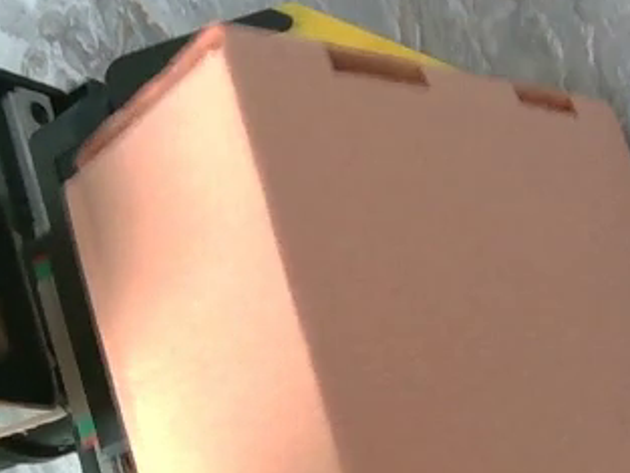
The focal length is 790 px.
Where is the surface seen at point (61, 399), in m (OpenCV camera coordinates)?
(-0.049, 0.031, 0.149)

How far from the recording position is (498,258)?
11.9 centimetres

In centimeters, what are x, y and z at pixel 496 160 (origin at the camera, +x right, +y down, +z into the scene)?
(2.9, -1.2, 13.0)

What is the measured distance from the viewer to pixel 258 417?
95 mm

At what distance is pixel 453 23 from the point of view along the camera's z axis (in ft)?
0.658

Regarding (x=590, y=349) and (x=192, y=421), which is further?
(x=590, y=349)

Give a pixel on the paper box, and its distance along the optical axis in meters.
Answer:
(433, 373), 0.099 meters

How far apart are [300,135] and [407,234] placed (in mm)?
20

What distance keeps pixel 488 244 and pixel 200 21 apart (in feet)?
0.621

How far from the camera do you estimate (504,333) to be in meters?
0.113

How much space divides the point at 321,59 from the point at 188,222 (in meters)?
0.028

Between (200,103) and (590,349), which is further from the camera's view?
(590,349)

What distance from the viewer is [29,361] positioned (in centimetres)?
13.6

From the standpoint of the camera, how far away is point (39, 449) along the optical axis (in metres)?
0.191

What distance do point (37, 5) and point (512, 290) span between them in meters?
0.320

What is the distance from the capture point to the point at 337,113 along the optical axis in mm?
107

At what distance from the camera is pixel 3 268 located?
14.0cm

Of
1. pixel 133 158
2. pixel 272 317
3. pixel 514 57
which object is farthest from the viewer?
pixel 514 57
